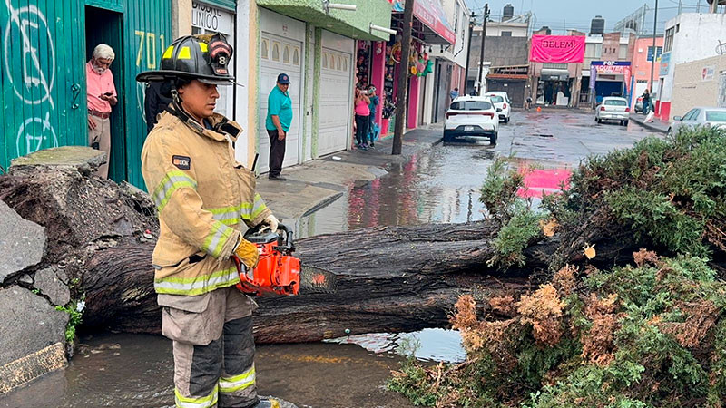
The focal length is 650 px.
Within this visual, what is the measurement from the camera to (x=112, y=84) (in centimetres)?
718

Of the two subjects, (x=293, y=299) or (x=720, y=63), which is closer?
(x=293, y=299)

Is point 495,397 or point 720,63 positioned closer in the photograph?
point 495,397

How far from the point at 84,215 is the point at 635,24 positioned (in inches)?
3035

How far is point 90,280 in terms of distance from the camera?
4.23 meters

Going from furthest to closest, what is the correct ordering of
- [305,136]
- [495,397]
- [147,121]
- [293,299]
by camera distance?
1. [305,136]
2. [147,121]
3. [293,299]
4. [495,397]

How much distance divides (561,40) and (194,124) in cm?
5563

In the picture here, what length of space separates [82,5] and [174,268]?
4858 mm

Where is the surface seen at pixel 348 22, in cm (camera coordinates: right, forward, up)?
(-28, 1297, 366)

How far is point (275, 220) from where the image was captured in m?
3.27

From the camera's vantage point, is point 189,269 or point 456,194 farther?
point 456,194

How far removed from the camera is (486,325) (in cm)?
348

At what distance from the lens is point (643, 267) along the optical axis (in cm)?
352

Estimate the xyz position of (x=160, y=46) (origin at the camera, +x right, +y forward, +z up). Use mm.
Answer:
(-2546, 8102, 1977)

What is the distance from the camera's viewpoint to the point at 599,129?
3331cm

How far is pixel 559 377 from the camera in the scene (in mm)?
3221

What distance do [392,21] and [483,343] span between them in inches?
723

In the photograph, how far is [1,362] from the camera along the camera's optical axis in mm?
3516

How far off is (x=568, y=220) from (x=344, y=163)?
10.8 meters

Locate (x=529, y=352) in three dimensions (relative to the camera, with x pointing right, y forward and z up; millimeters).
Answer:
(872, 3379, -777)

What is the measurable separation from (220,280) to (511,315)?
1.70m

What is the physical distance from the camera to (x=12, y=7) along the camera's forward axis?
5.66m

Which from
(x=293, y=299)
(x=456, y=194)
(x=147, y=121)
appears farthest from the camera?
(x=456, y=194)
